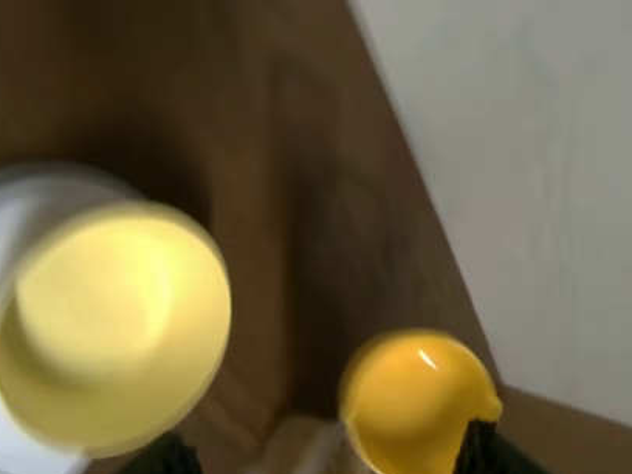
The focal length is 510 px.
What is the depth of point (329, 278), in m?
0.489
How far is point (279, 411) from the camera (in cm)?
47.6
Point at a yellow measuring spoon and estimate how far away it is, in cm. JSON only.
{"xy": [419, 389], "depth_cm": 22.2}
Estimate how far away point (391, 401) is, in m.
0.219
